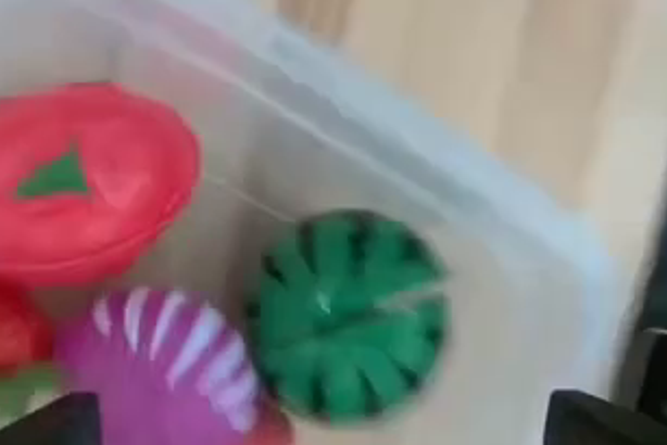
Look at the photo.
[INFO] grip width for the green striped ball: 6 centimetres
